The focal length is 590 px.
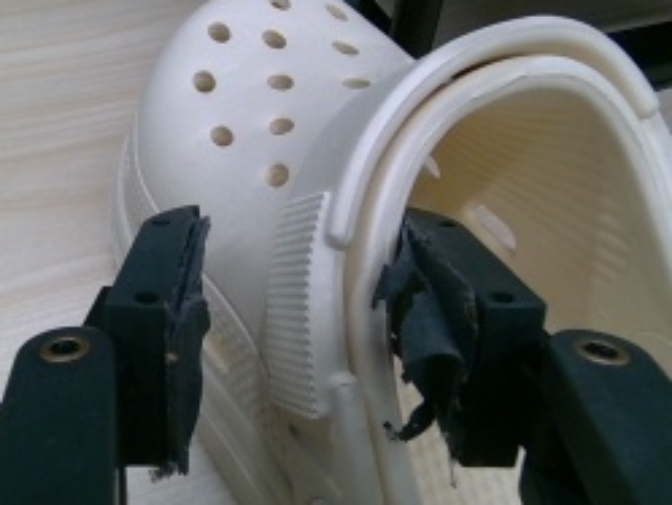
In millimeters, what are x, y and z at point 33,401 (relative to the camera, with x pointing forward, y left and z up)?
(57, 31, -15)

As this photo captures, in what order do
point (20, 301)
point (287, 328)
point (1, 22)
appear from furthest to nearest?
1. point (1, 22)
2. point (20, 301)
3. point (287, 328)

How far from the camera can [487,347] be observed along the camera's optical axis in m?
0.076

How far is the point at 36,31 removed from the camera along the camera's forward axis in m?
0.268

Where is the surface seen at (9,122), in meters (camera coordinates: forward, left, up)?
(0.226, 0.137, 0.054)

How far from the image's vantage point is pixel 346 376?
8.9 cm

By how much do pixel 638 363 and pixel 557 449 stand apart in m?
0.013

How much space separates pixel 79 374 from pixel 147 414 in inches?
0.52

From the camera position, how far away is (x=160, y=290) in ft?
0.243

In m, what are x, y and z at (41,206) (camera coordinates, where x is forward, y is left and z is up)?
(0.201, 0.108, 0.017)

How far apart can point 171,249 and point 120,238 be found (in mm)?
105

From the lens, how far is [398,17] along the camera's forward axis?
0.212 metres

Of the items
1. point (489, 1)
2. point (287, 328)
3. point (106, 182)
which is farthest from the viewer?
point (489, 1)

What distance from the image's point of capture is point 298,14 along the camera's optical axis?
0.175 metres

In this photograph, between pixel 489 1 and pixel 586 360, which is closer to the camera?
pixel 586 360

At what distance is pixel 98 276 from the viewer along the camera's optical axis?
7.32 inches

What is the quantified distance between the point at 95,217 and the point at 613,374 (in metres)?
0.178

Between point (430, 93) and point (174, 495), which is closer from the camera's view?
point (430, 93)

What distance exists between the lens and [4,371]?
161 millimetres

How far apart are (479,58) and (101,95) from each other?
194 millimetres

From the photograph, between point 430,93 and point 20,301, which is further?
point 20,301

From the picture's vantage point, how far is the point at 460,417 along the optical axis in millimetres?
79

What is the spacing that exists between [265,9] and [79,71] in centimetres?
12.5
